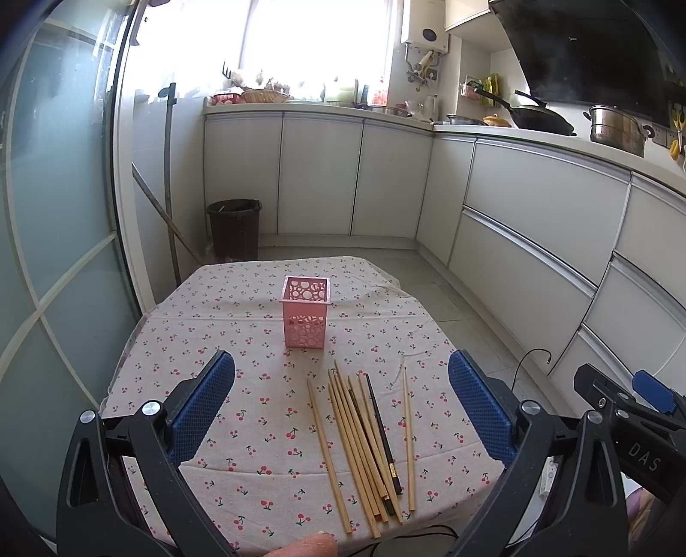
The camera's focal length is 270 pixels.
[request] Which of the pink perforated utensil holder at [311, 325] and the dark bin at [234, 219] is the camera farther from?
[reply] dark bin
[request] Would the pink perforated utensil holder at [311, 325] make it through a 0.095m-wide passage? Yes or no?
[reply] Yes
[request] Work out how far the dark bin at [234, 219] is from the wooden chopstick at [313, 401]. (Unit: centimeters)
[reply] 90.2
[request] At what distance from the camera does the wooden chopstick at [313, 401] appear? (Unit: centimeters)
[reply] 34.8
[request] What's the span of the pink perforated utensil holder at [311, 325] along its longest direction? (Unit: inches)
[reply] 4.8
